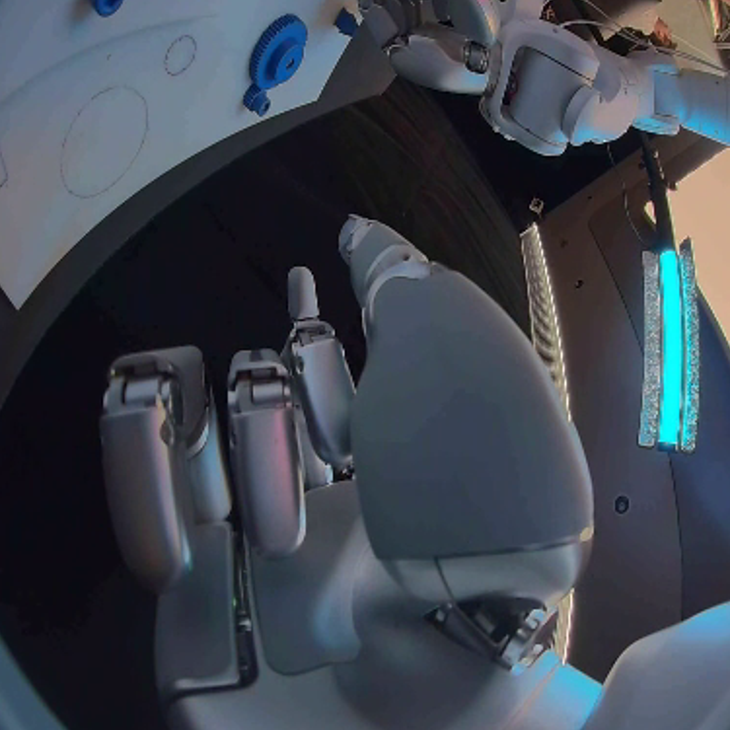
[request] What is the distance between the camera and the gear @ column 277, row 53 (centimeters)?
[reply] About 15.0 centimeters from the camera.
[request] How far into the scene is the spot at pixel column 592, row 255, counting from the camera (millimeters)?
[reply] Somewhere near 1428 millimeters.
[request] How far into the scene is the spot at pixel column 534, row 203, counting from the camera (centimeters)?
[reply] Somewhere near 206.5 centimeters.
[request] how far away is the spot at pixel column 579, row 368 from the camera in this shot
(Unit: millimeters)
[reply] Somewhere near 1323 millimeters.
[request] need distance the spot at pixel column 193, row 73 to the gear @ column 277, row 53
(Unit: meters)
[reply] I get 0.077 meters.
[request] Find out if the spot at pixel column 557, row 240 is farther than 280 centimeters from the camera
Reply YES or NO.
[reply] NO
